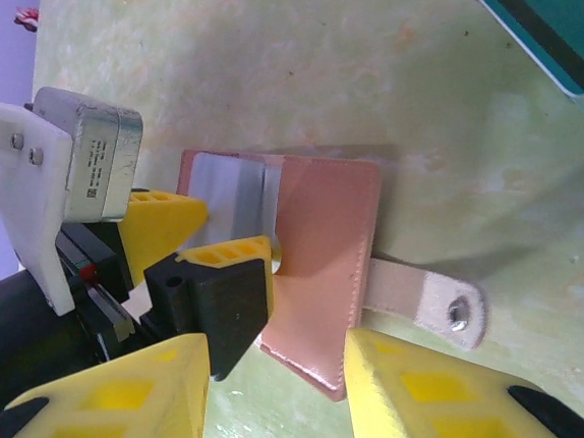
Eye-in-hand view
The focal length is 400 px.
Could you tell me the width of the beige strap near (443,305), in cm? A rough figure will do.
2 centimeters.

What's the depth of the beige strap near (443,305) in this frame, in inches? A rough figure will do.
6 inches.

